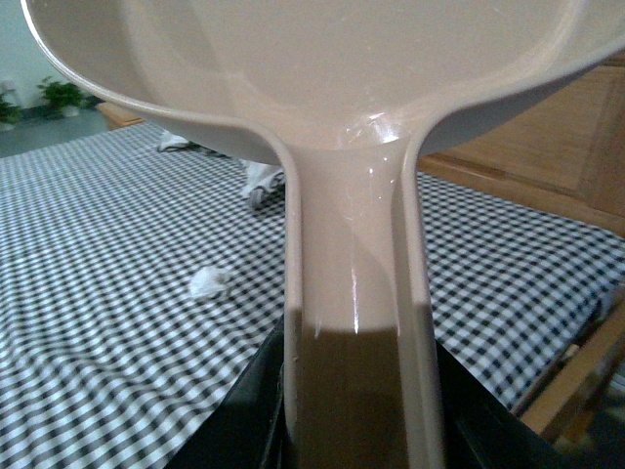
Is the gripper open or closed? The gripper appears to be closed around the handle of the object it is holding.
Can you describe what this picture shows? A glossy object with a wide top and a narrow handle is held up close to the camera over a bed with a checked sheet, with a crumpled white tissue and some cloth lying on it and green plants in the background.
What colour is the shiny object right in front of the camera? Beige
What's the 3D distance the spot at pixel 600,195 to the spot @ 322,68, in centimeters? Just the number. 66.5
